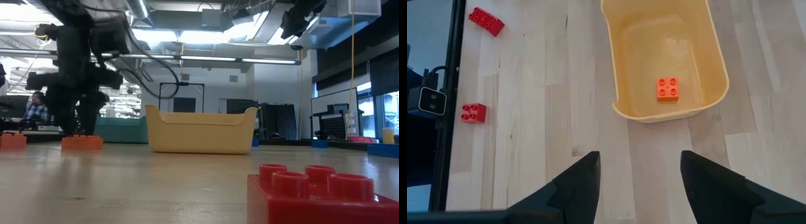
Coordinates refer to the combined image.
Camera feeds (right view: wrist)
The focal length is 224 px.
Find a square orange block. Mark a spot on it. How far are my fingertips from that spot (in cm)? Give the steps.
Where the fingertips would meet: pixel (644, 161), depth ≈ 10.9 cm
Square orange block: pixel (668, 89), depth ≈ 34.1 cm
Forward = object depth - fingertip depth = 34.1 - 10.9 = 23.2 cm
Right of the fingertips ≈ 5.8 cm
Down from the fingertips ≈ -7.1 cm
Total distance = √(forward² + right² + down²) = √(23.2² + 5.8² + (-7.1)²) = 24.9 cm
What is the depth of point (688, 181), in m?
0.10
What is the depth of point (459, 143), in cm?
41.1
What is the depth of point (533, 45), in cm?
43.0
